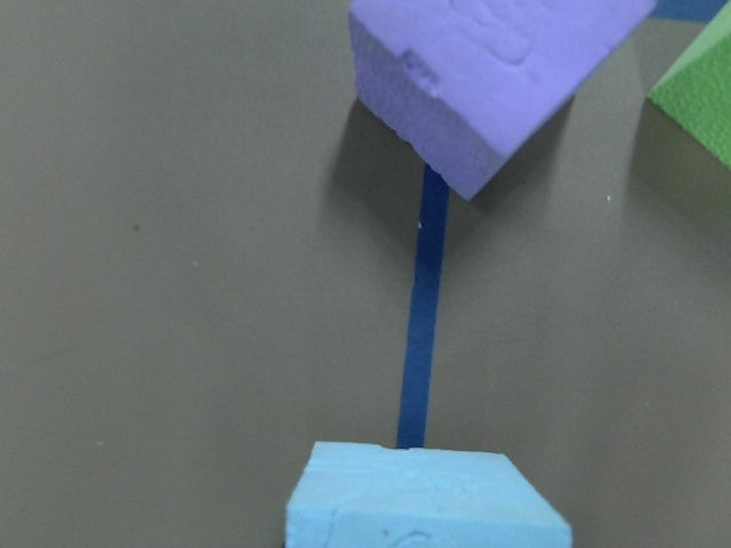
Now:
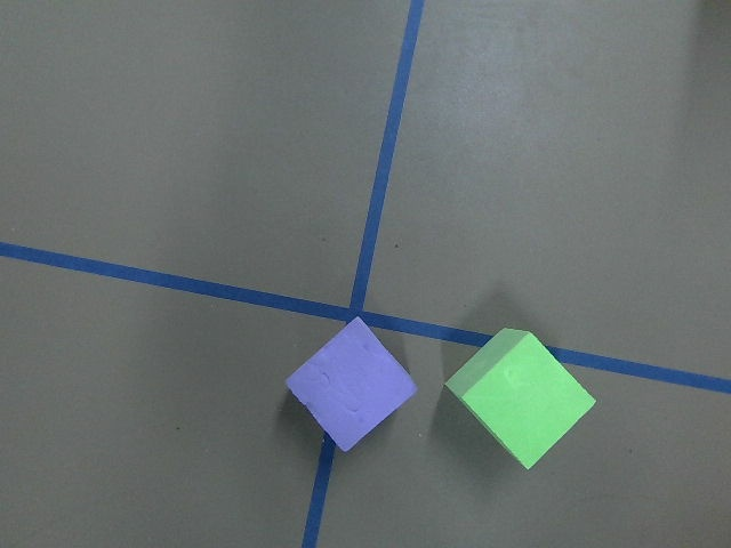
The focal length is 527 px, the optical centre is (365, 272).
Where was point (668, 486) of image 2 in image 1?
out of view
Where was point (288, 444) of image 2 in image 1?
[352, 238]
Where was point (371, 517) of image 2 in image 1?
[529, 365]
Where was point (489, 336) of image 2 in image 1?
[720, 1]
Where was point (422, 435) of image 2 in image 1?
[612, 198]
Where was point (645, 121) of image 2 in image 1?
out of view
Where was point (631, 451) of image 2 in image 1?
out of view
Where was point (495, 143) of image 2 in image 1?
out of view
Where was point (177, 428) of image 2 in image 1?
[135, 227]
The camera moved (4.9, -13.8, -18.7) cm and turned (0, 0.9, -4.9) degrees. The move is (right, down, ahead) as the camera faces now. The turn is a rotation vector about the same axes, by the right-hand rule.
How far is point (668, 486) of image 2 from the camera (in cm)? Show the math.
In image 1: out of view, so can't triangulate
Depth by eye ≈ 38.0 cm
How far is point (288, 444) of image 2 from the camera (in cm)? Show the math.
In image 1: (352, 238)
Lens distortion: small
With the camera's turn undone = (352, 238) rotated by (0, -0.9, 4.9) degrees = (347, 237)
Shift in y = 237 - 444 = -207 px
Pixels from centre = 237 - 272 = -35 px
Depth = (focal length × move down - pixels from centre × move ahead) / shift = (527 × (-13.8) - (-35) × (-18.7)) / (-207) = (-7272.6 - 654.5) / (-207) = -7927.1 / (-207) = 38.3 cm
